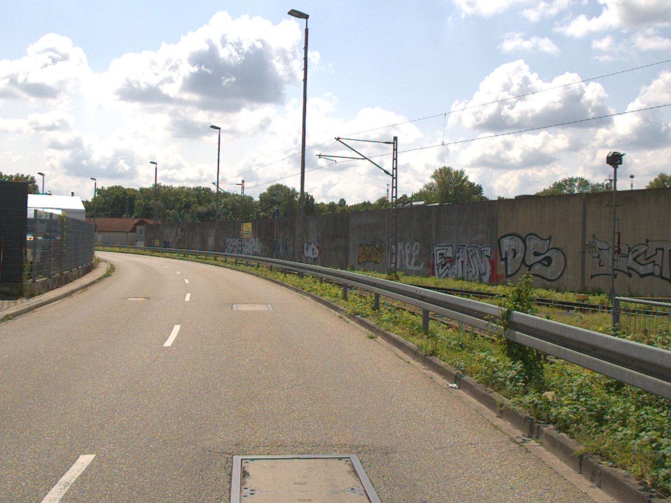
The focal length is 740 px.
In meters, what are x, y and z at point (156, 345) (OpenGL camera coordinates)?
(-2.77, -1.39, -11.43)

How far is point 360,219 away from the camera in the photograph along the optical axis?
51866 mm

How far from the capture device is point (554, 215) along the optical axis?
109 ft

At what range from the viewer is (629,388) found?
5707 mm

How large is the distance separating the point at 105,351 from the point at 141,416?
166 inches

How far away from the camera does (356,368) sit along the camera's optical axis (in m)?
9.39

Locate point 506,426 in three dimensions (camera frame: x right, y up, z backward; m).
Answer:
(1.51, -1.47, -6.66)

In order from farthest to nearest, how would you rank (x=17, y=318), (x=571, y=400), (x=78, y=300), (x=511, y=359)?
(x=78, y=300)
(x=17, y=318)
(x=511, y=359)
(x=571, y=400)

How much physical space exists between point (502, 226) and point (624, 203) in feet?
25.5

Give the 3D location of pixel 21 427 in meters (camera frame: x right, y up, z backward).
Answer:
(-2.66, -1.43, -6.24)

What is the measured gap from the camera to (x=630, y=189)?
95.7 ft

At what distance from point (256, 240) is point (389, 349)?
65.7 metres

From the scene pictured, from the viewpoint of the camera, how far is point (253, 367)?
31.2ft

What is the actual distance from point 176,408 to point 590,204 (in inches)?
1066

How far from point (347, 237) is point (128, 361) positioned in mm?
44390

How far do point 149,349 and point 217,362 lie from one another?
1594 mm

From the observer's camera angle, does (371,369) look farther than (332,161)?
No

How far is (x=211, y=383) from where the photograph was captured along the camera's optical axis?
8365 mm

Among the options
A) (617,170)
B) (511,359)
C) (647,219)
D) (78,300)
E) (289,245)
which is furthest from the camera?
(289,245)

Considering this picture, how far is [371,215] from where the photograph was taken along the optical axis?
165 ft

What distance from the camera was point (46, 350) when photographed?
10.7m

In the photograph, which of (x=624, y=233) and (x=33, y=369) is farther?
(x=624, y=233)

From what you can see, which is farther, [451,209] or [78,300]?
[451,209]
